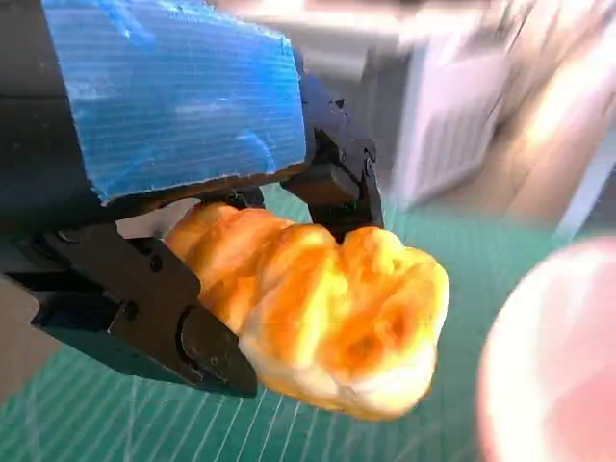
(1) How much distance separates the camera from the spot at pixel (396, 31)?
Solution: 85.1 centimeters
